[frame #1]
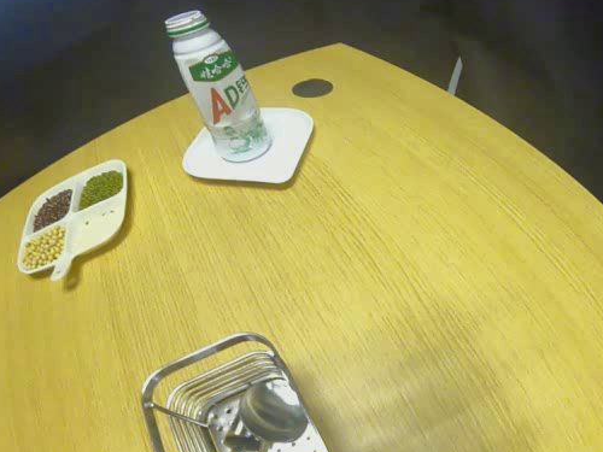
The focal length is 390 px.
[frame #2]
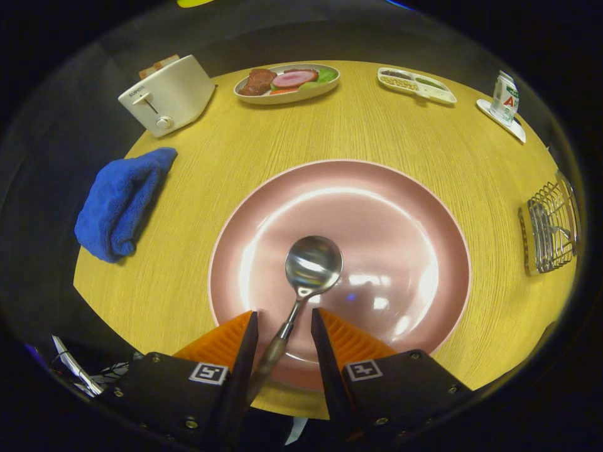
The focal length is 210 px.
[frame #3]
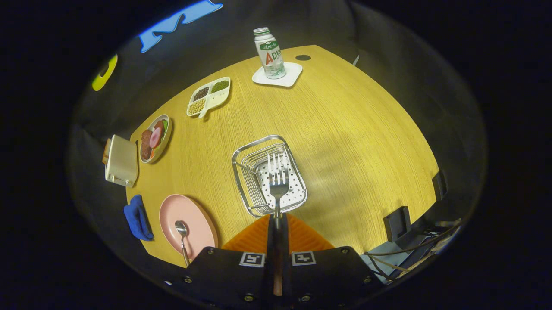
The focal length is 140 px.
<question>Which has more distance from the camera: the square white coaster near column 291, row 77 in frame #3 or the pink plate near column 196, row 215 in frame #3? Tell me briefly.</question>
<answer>That would be the square white coaster.</answer>
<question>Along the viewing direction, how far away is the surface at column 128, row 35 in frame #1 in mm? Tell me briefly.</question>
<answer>I'd say 494 mm.</answer>
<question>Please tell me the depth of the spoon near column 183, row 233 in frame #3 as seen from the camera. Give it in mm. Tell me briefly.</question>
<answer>About 243 mm.</answer>
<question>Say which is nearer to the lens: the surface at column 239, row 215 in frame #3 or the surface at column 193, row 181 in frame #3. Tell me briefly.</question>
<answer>The nearer one is the surface at column 239, row 215 in frame #3.</answer>
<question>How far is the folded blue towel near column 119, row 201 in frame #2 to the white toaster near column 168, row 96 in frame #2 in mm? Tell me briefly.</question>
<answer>It comes to 228 mm.</answer>
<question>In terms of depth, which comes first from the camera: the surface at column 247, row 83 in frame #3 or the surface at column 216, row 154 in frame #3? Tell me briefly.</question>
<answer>Closer: the surface at column 216, row 154 in frame #3</answer>
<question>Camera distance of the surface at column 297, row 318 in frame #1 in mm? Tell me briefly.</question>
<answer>Roughly 291 mm from the viewpoint.</answer>
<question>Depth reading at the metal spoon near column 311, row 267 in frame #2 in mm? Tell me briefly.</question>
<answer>Roughly 153 mm from the viewpoint.</answer>
